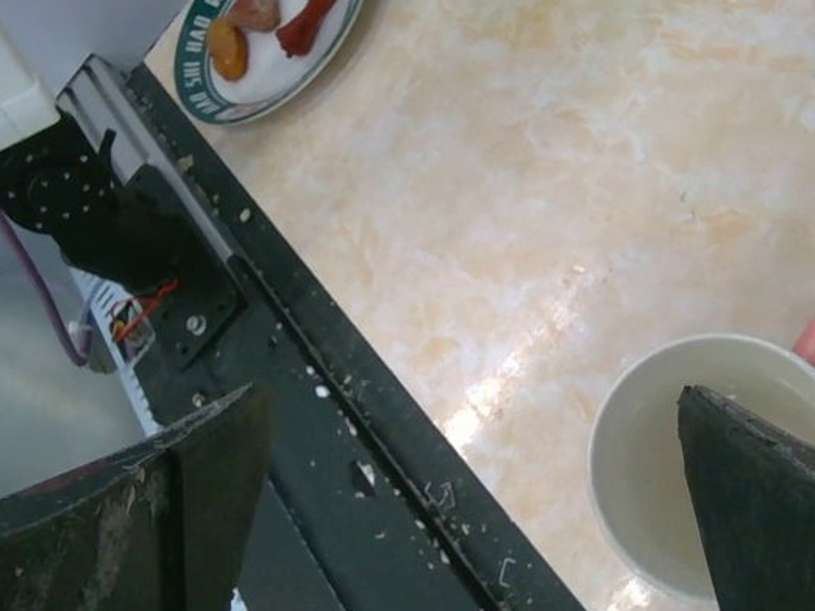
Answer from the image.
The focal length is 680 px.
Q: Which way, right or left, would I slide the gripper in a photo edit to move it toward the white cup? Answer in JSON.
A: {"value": "right"}
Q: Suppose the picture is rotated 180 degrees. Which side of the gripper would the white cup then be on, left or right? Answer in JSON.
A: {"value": "left"}
